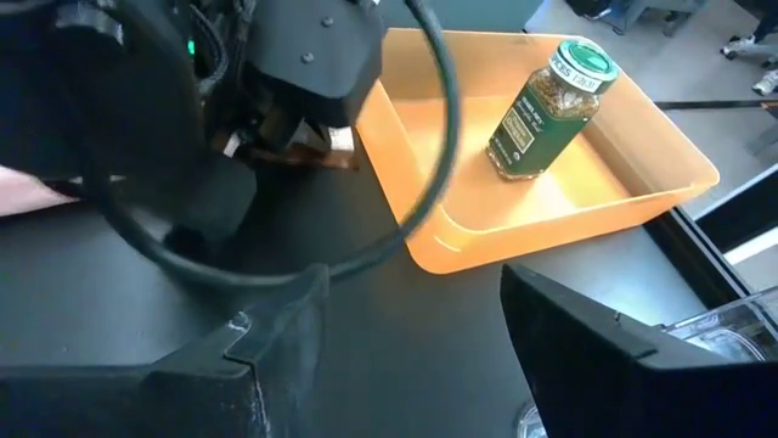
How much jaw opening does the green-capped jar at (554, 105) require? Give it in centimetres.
5.2 centimetres

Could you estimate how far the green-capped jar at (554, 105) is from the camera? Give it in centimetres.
27.6 centimetres

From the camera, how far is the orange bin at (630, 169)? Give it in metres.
0.368 metres

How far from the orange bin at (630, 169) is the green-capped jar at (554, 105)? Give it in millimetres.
148 millimetres

